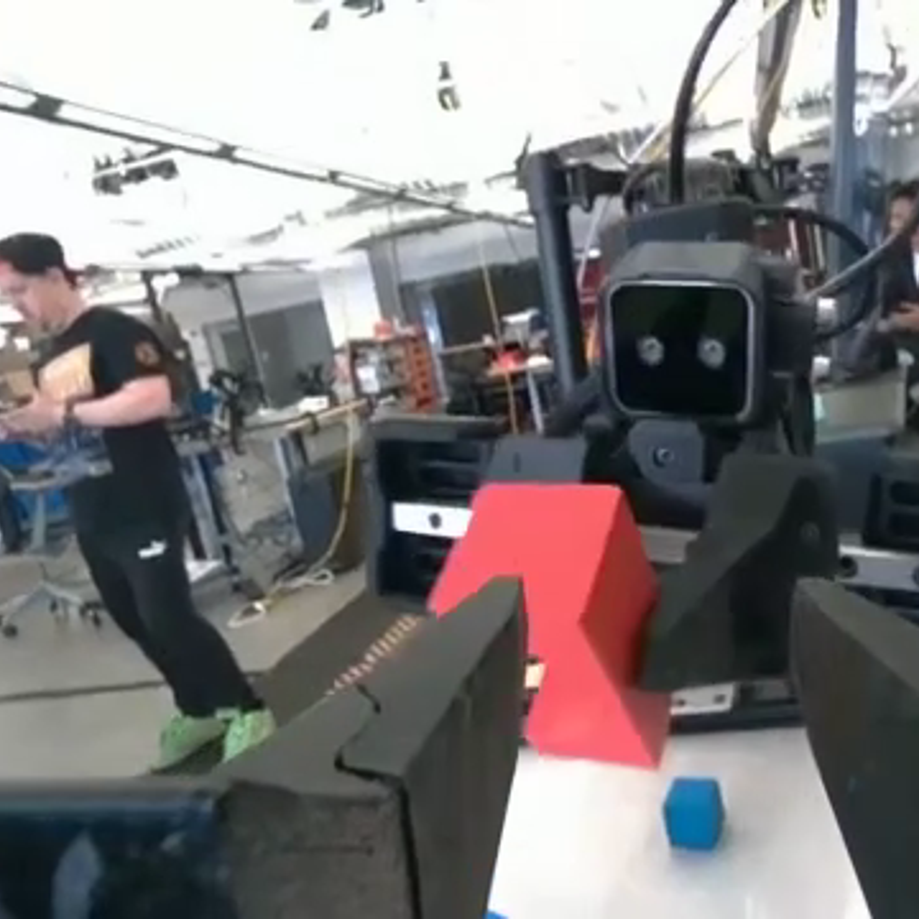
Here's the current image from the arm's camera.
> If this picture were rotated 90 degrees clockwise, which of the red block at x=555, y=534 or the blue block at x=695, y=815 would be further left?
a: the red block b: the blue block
b
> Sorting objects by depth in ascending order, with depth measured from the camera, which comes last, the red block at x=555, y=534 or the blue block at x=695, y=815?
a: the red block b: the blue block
b
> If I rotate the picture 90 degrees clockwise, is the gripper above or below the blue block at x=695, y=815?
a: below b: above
b
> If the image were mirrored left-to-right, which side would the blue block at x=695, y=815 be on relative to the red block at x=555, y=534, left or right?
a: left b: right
a
